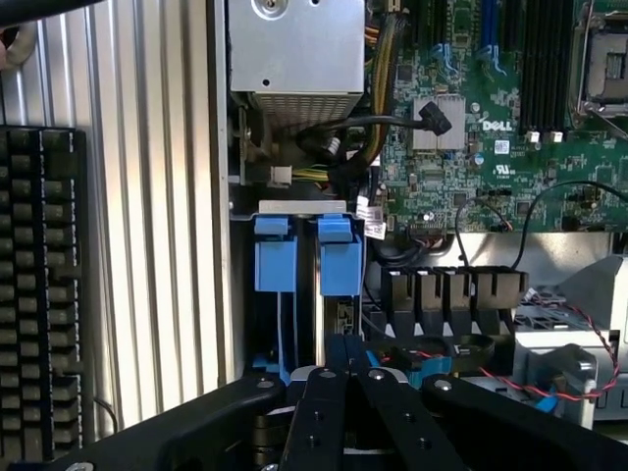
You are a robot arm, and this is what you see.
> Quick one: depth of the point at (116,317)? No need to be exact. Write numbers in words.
Three hundred sixty-three millimetres
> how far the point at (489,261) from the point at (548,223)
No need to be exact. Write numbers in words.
Sixty-two millimetres
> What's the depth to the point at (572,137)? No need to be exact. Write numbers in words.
Three hundred thirty-seven millimetres
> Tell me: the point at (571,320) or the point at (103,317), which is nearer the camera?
The point at (571,320)
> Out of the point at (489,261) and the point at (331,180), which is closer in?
The point at (331,180)
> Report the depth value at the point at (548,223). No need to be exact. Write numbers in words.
Three hundred forty-nine millimetres
